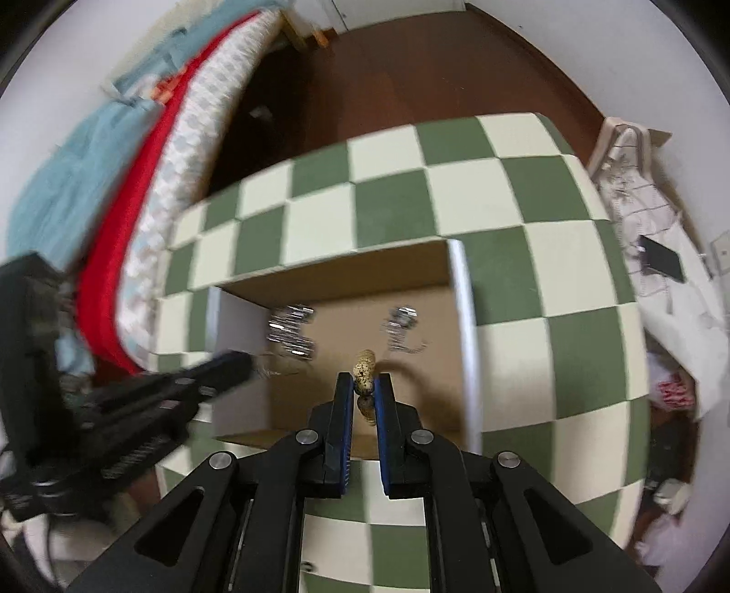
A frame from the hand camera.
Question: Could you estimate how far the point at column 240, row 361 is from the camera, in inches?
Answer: 6.0 inches

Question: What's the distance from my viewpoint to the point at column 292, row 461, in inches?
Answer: 2.5 inches

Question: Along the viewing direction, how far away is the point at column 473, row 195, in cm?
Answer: 21.9 centimetres

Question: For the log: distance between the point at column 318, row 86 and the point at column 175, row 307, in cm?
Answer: 129.1 centimetres

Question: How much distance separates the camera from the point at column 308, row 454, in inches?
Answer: 2.7 inches

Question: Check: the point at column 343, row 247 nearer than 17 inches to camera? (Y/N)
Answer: Y

